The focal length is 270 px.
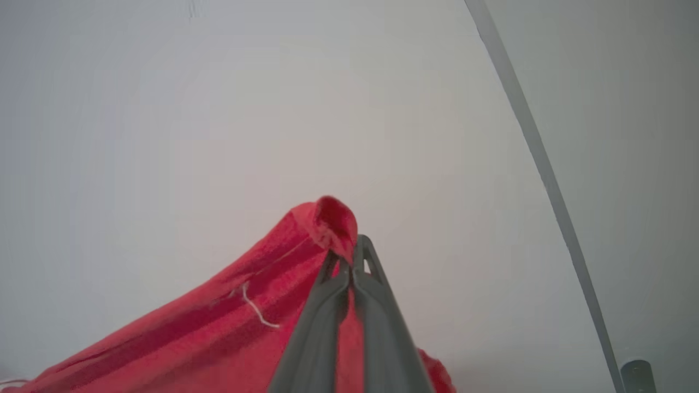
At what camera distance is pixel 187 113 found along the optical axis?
0.435 metres

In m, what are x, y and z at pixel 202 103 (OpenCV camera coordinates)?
(-0.239, -0.148, 0.434)

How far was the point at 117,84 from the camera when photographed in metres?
0.440

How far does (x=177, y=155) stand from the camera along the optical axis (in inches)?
17.36

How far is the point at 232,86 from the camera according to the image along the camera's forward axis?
0.429m

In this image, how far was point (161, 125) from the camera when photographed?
43.7 centimetres

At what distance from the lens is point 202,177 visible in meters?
0.445

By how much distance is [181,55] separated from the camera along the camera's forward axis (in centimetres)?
43.0

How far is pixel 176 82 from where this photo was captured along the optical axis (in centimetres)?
43.2

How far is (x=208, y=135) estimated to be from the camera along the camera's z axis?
1.437 ft
